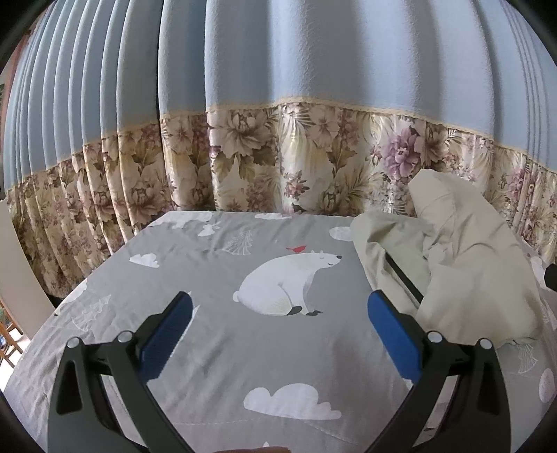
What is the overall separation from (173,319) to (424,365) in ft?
0.353

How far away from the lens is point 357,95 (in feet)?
1.317

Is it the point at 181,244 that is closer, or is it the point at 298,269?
the point at 298,269

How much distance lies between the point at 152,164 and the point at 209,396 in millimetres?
590

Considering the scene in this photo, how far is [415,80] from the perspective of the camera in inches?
12.58

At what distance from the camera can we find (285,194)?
1.554ft

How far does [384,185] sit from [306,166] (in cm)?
21.2

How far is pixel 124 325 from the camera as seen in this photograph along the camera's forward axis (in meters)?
0.193

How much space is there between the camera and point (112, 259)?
31.9 cm

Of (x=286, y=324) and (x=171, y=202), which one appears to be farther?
(x=171, y=202)

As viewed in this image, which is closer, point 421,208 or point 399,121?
point 421,208

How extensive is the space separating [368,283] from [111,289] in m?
0.380

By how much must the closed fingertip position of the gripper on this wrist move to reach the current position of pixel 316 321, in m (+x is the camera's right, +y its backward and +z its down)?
(0.041, -0.085, 0.065)

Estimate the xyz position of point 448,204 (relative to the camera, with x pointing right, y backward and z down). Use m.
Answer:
(0.224, -0.218, -0.032)

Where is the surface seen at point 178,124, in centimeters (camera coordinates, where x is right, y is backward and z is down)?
(-24.7, -43.9, -25.7)

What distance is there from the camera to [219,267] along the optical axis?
30.4cm

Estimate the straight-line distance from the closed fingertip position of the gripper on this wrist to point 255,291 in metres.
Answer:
0.142

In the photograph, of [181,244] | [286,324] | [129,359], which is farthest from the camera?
[181,244]

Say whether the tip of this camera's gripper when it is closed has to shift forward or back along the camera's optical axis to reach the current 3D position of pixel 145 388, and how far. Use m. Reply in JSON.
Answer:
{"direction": "back", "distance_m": 0.088}

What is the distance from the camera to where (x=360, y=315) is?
8.53 inches

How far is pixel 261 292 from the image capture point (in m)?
0.260

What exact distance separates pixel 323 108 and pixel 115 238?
2.553ft

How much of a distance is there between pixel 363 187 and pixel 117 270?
58.4 centimetres

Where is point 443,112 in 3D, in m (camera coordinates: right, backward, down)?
(0.430, -0.374, -0.306)

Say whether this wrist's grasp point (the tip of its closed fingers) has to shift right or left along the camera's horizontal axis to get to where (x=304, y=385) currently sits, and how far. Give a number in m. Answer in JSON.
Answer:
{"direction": "right", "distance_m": 0.022}

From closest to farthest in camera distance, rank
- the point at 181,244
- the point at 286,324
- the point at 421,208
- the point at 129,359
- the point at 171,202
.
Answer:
the point at 129,359 → the point at 286,324 → the point at 421,208 → the point at 181,244 → the point at 171,202

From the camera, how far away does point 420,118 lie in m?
0.364
